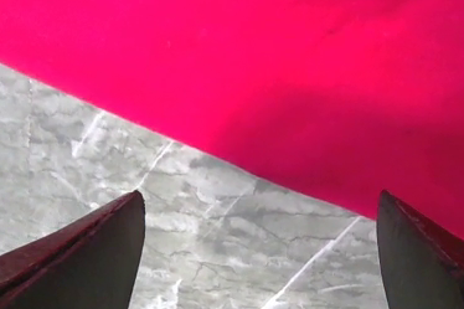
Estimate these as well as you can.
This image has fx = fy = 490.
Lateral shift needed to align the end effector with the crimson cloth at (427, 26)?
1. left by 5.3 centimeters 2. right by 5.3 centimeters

2

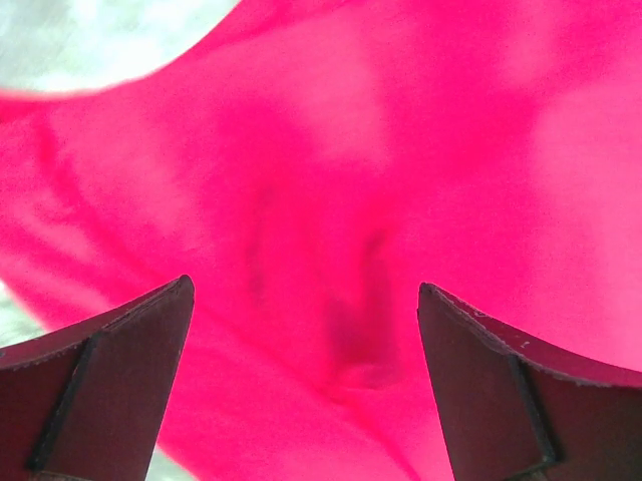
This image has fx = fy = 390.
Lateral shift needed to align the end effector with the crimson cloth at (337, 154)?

right by 1.4 centimeters

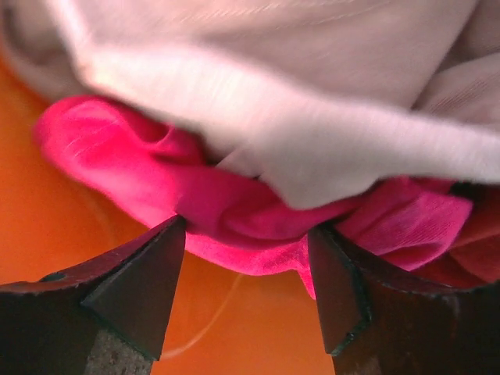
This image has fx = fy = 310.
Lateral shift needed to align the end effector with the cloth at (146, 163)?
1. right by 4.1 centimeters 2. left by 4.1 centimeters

2

